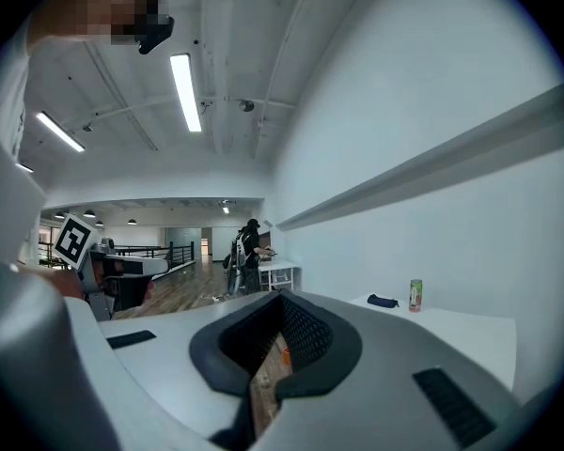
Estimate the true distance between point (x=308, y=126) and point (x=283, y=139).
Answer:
Going straight from point (x=308, y=126) to point (x=283, y=139) covers 1.0 m.
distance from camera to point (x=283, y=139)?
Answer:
The picture puts point (x=283, y=139) at a depth of 2.3 m.
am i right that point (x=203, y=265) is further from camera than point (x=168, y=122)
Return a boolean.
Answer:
true
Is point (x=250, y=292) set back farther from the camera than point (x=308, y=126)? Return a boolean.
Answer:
true
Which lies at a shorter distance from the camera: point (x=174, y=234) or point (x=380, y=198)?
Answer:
Of point (x=174, y=234) and point (x=380, y=198), nearest the camera position is point (x=380, y=198).
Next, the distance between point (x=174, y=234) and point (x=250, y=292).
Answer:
The distance separating point (x=174, y=234) and point (x=250, y=292) is roughly 3.8 m.
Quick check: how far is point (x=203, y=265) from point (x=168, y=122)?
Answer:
A straight line from point (x=203, y=265) to point (x=168, y=122) would be 4.1 m long.
